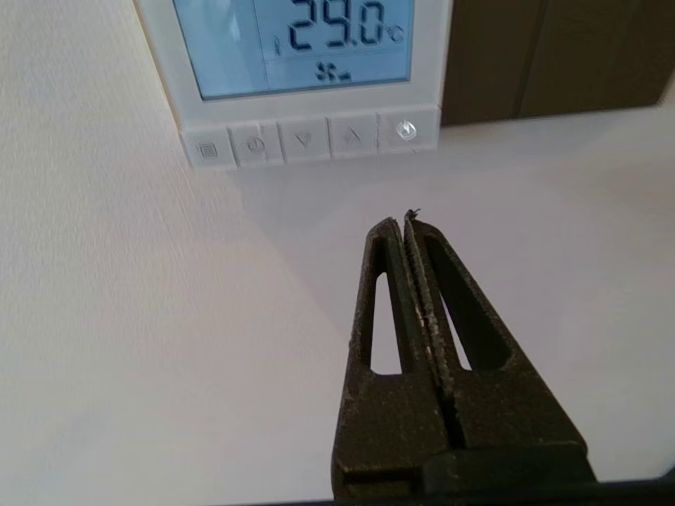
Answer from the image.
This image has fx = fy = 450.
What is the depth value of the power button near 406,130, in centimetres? 16.3
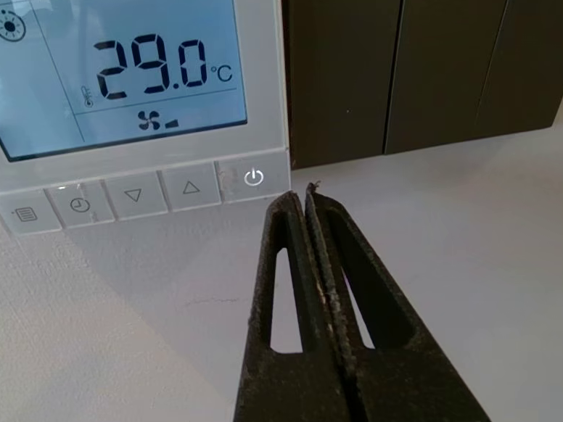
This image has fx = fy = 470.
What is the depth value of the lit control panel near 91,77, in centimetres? 11.7
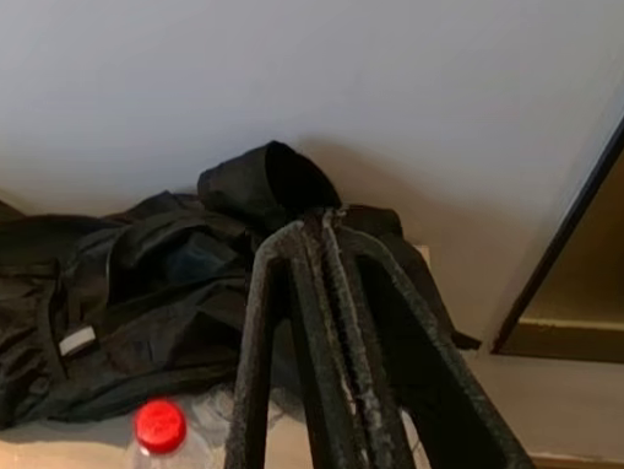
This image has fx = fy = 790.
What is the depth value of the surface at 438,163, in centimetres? 73.8
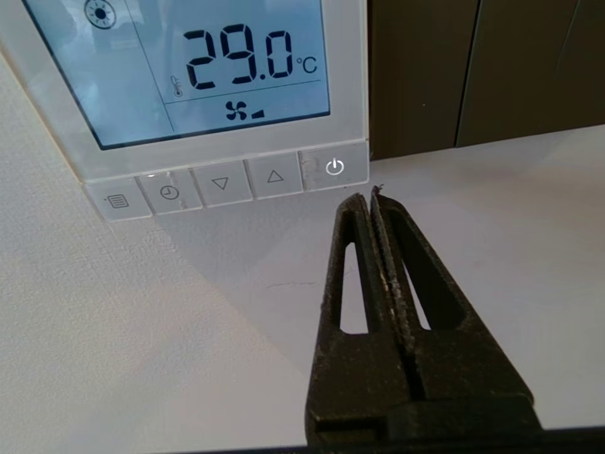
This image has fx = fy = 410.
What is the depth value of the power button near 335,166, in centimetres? 13.3
